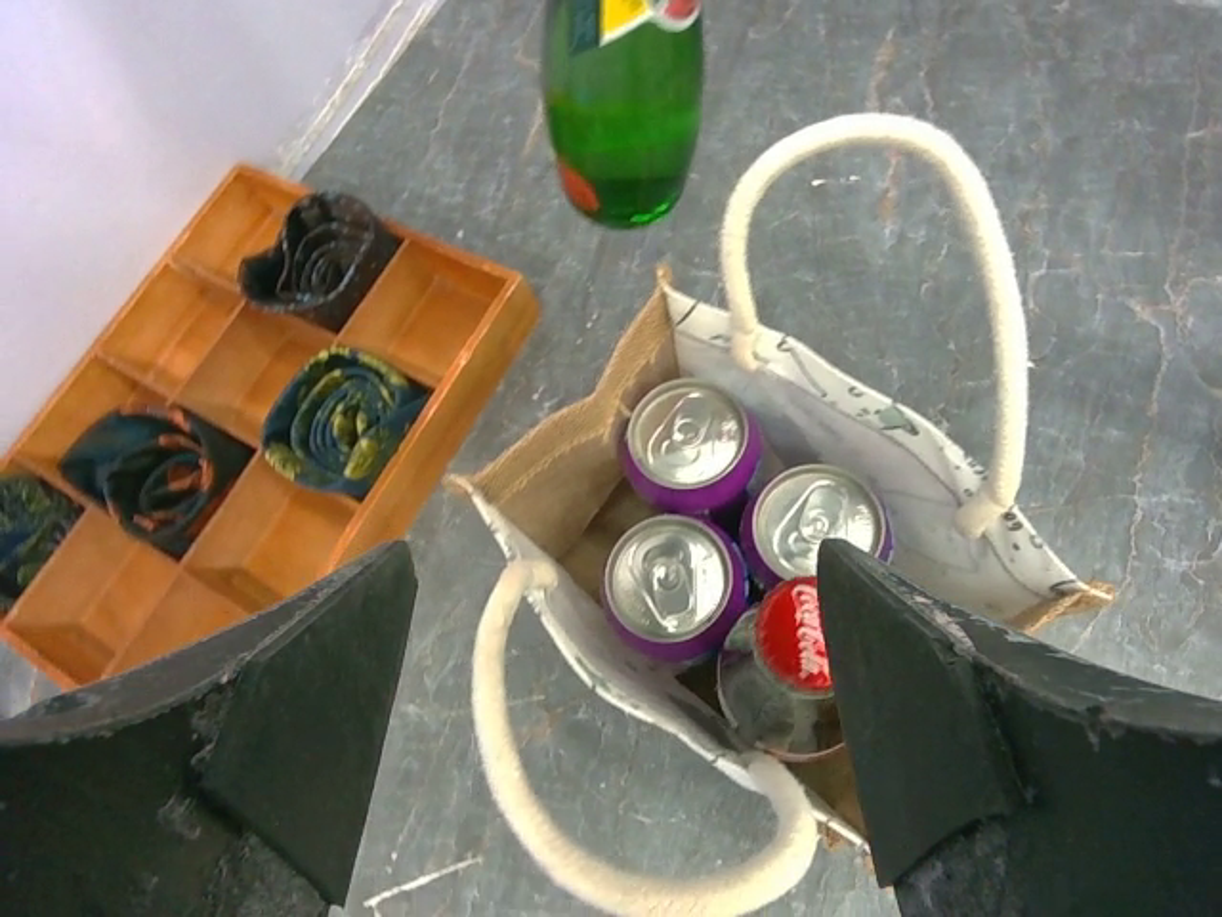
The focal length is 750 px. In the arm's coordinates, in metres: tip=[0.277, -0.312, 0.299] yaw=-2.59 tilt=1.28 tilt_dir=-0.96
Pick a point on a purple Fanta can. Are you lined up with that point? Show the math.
Purple Fanta can: at (676, 574)
Spot straight below the gripper: (707, 678)
Gap right in the picture: about -0.007 m
Gap up in the picture: about 0.037 m
Picture right, in the arm's axes = (cos(yaw), sin(yaw)) = (cos(-2.59), sin(-2.59)) = (-0.852, -0.524)
Picture up, in the arm's axes = (-sin(yaw), cos(yaw)) = (0.524, -0.852)
Move = gap right * picture right + gap up * picture up = -0.007 * (-0.852, -0.524) + 0.037 * (0.524, -0.852) = (0.025, -0.028) m
New position = tip + move = (0.277, -0.312) + (0.025, -0.028) = (0.302, -0.340) m
Length of the move = sqrt(0.025^2 + (-0.028)^2) = 0.038 m
Lined up (within 0.02 m)? 0.038 >= 0.02, so no
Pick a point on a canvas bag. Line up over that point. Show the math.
Canvas bag: at (554, 501)
Spot straight below the gripper: (707, 678)
Gap right in the picture: about -0.066 m
Gap up in the picture: about 0.079 m
Picture right, in the arm's axes = (cos(yaw), sin(yaw)) = (cos(-2.59), sin(-2.59)) = (-0.852, -0.524)
Picture up, in the arm's axes = (-sin(yaw), cos(yaw)) = (0.524, -0.852)
Move = gap right * picture right + gap up * picture up = -0.066 * (-0.852, -0.524) + 0.079 * (0.524, -0.852) = (0.098, -0.033) m
New position = tip + move = (0.277, -0.312) + (0.098, -0.033) = (0.375, -0.345) m
Length of the move = sqrt(0.098^2 + (-0.033)^2) = 0.103 m
Lined up already (within 0.02 m)? 0.103 >= 0.02, so no
